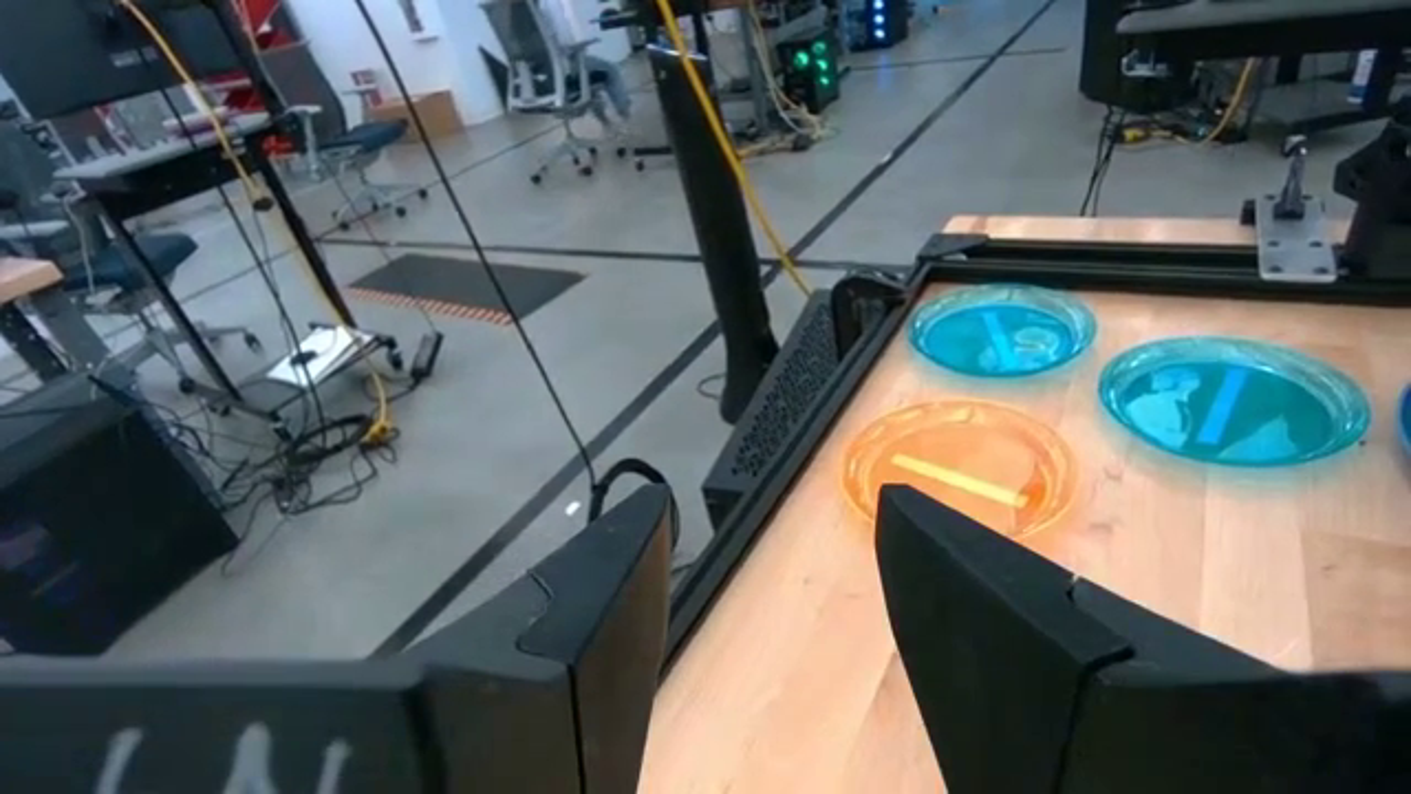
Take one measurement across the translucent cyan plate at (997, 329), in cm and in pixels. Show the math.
Actual size ≈ 15.3 cm
Edge pixels: (911, 330), (1094, 330)
Apparent size = 1094 - 911 = 183 px
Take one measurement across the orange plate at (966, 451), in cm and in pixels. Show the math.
Actual size ≈ 15.6 cm
Edge pixels: (848, 451), (1076, 479)
Apparent size = √((1076 - 848)² + (479 - 451)²) = 230 px
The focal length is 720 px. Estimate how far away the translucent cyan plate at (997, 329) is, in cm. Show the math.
Depth = focal length × actual size / apparent size = 720 × 15.3 / 183 = 60.2 cm
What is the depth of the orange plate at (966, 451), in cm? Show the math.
Depth = focal length × actual size / apparent size = 720 × 15.6 / 230 = 48.8 cm
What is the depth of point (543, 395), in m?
2.511
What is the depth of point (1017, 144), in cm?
369.8
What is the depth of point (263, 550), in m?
2.082
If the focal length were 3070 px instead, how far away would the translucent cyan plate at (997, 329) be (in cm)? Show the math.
Depth = focal length × actual size / apparent size = 3070 × 15.3 / 183 = 256.7 cm
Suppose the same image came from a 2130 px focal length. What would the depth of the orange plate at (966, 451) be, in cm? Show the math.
Depth = focal length × actual size / apparent size = 2130 × 15.6 / 230 = 144.5 cm
